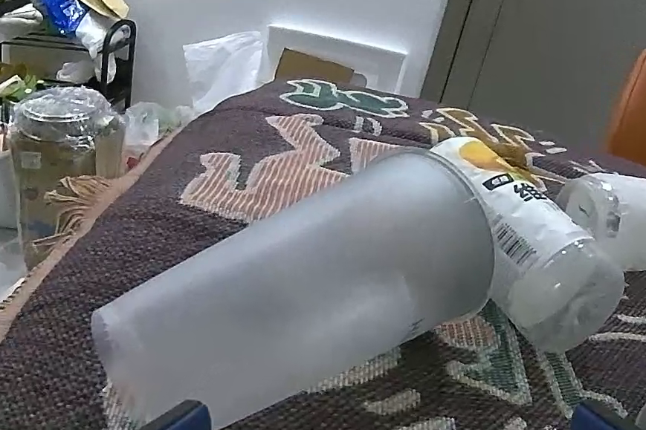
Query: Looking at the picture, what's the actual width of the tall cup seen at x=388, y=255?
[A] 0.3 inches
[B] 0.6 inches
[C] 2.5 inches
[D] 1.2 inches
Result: C
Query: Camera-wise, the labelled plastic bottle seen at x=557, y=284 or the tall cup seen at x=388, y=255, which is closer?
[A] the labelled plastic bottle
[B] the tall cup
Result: B
